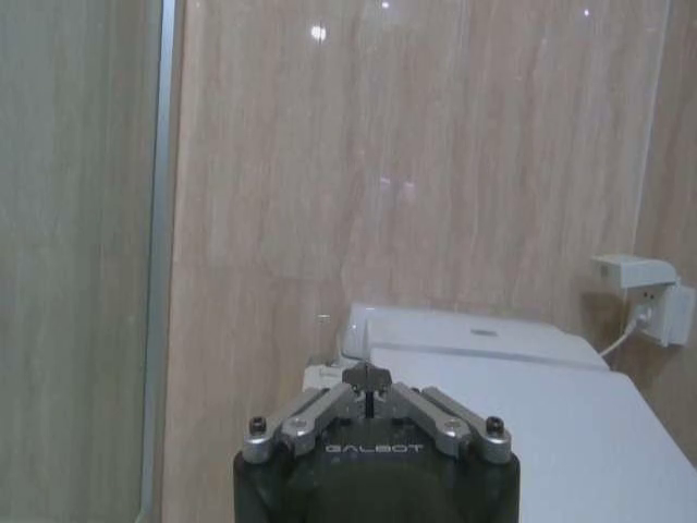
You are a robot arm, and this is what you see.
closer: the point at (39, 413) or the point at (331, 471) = point at (331, 471)
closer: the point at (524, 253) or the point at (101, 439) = point at (101, 439)
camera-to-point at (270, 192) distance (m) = 0.750
